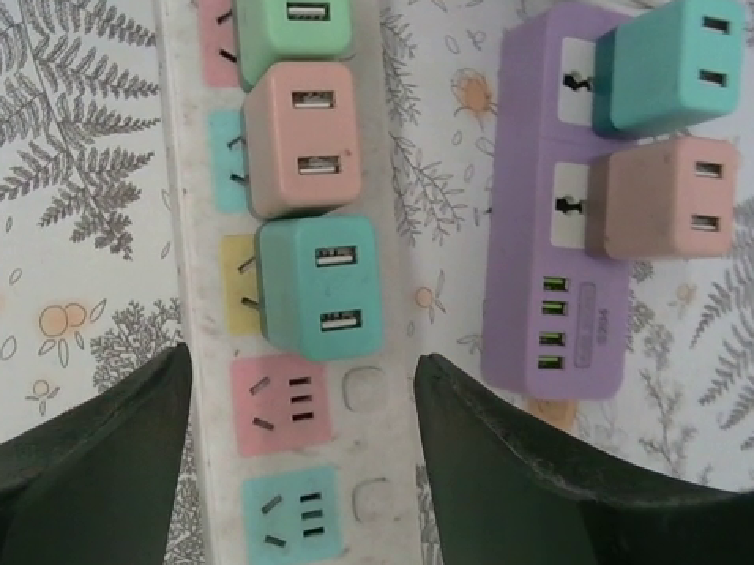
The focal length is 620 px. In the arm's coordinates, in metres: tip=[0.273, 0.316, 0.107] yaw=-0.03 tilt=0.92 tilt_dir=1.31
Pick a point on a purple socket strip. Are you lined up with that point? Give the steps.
Purple socket strip: pixel (556, 300)
Going straight down, the gripper lands at: (248, 344)
Offset right in the picture ≈ 0.124 m
Offset up in the picture ≈ 0.016 m
Picture right, in the arm's axes = (cos(yaw), sin(yaw)) = (cos(-0.03), sin(-0.03)) = (1.000, -0.030)
Picture up, in the arm's axes = (-sin(yaw), cos(yaw)) = (0.030, 1.000)
Move = offset right · picture right + offset up · picture up = 0.124 · (1.000, -0.030) + 0.016 · (0.030, 1.000) = (0.124, 0.012) m
Target = tip + move = (0.273, 0.316) + (0.124, 0.012) = (0.397, 0.328) m
Distance to move = √(0.124² + 0.012²) = 0.125 m
Lined up (within 0.02 m)? 0.125 ≥ 0.02, so no
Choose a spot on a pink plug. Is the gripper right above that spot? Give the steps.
Pink plug: pixel (661, 194)
Going straight down, the gripper lands at: (248, 344)
Offset right in the picture ≈ 0.135 m
Offset up in the picture ≈ 0.052 m
Picture right, in the arm's axes = (cos(yaw), sin(yaw)) = (cos(-0.03), sin(-0.03)) = (1.000, -0.030)
Picture up, in the arm's axes = (-sin(yaw), cos(yaw)) = (0.030, 1.000)
Move = offset right · picture right + offset up · picture up = 0.135 · (1.000, -0.030) + 0.052 · (0.030, 1.000) = (0.137, 0.048) m
Target = tip + move = (0.273, 0.316) + (0.137, 0.048) = (0.410, 0.364) m
Distance to move = √(0.137² + 0.048²) = 0.145 m
Lined up (within 0.02 m)? 0.145 ≥ 0.02, so no
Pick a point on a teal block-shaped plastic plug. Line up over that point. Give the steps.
Teal block-shaped plastic plug: pixel (317, 264)
Going straight down, the gripper lands at: (248, 344)
Offset right in the picture ≈ 0.010 m
Offset up in the picture ≈ 0.025 m
Picture right, in the arm's axes = (cos(yaw), sin(yaw)) = (cos(-0.03), sin(-0.03)) = (1.000, -0.030)
Picture up, in the arm's axes = (-sin(yaw), cos(yaw)) = (0.030, 1.000)
Move = offset right · picture right + offset up · picture up = 0.010 · (1.000, -0.030) + 0.025 · (0.030, 1.000) = (0.011, 0.025) m
Target = tip + move = (0.273, 0.316) + (0.011, 0.025) = (0.284, 0.341) m
Distance to move = √(0.011² + 0.025²) = 0.027 m
Already lined up (within 0.02 m)? 0.027 ≥ 0.02, so no
